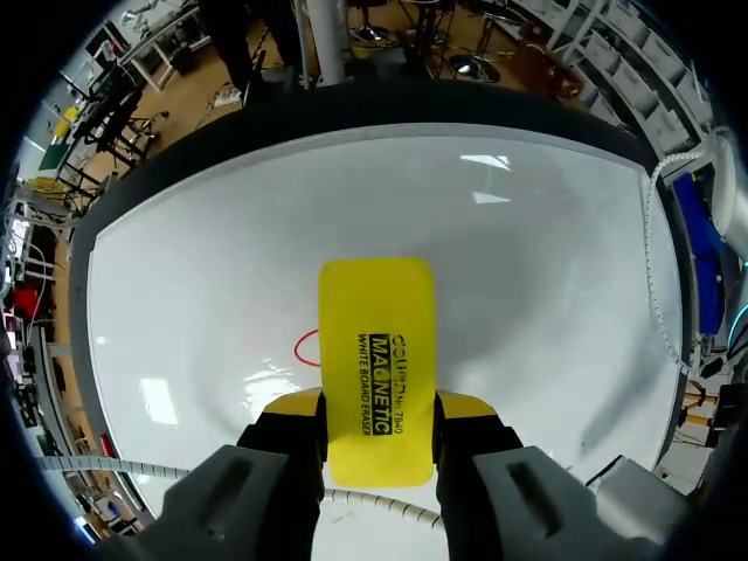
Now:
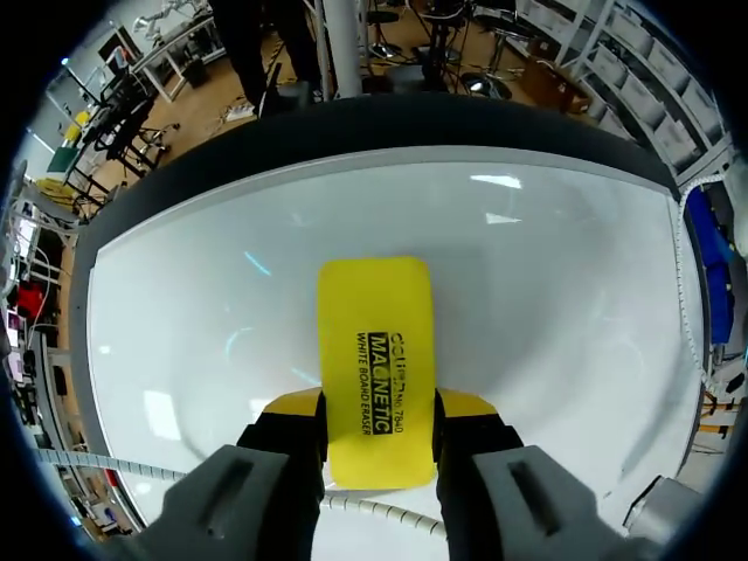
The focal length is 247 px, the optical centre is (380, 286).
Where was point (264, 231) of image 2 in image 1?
[231, 206]
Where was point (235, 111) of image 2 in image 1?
[222, 97]
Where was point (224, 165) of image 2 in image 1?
[204, 154]
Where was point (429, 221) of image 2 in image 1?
[357, 189]
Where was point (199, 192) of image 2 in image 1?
[183, 178]
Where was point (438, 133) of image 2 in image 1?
[378, 116]
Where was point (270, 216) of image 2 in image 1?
[236, 194]
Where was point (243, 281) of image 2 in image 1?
[215, 245]
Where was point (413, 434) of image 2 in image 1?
moved
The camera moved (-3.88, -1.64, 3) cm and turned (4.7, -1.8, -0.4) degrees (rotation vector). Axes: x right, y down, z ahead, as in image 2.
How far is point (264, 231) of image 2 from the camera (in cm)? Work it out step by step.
In image 1: (231, 206)
Lens distortion: too large to triangulate
Depth ≈ 14.1 cm
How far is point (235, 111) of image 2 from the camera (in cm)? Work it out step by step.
In image 1: (222, 97)
Lens distortion: too large to triangulate
Depth ≈ 115.9 cm
